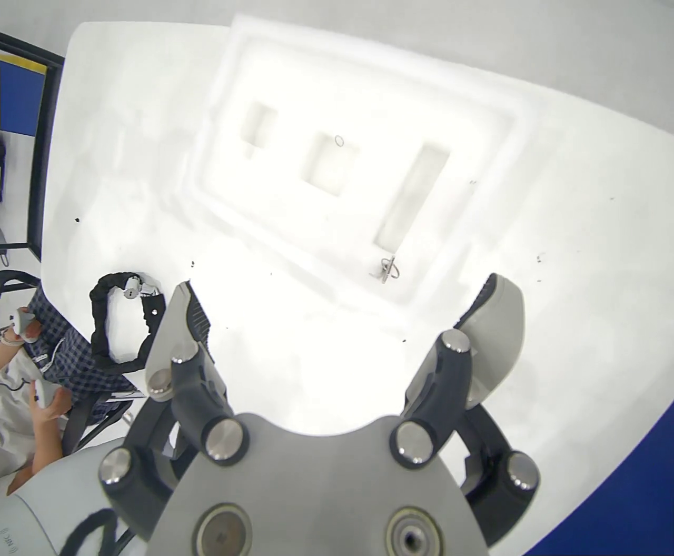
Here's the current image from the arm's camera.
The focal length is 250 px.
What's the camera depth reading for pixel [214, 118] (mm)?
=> About 318 mm.
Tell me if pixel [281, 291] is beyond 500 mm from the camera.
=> No.
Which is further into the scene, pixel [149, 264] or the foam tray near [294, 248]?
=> Pixel [149, 264].
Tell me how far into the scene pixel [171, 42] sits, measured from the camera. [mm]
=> About 328 mm.
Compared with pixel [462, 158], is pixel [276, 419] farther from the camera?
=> Yes.
